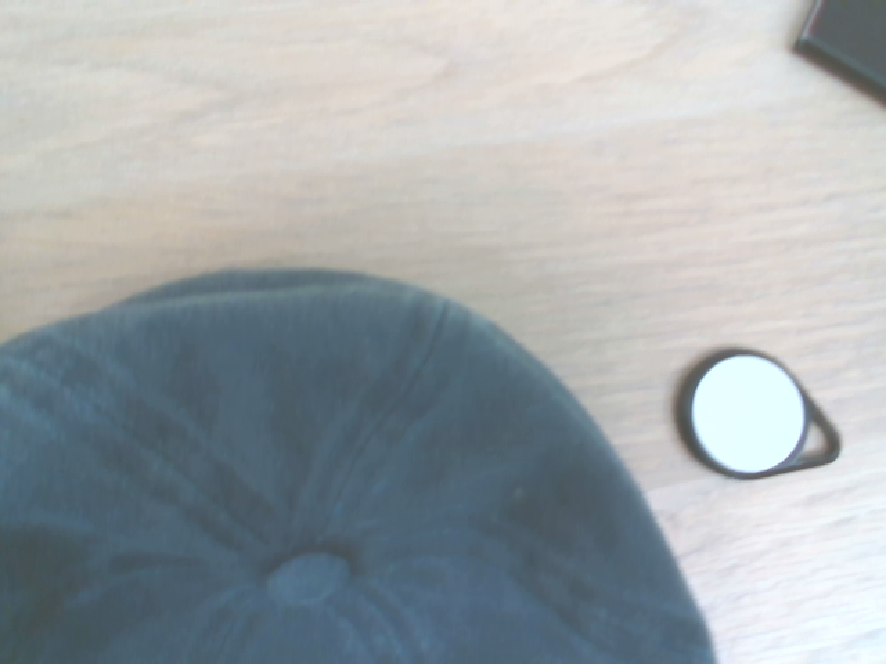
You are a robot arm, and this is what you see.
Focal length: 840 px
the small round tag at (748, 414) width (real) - 33mm
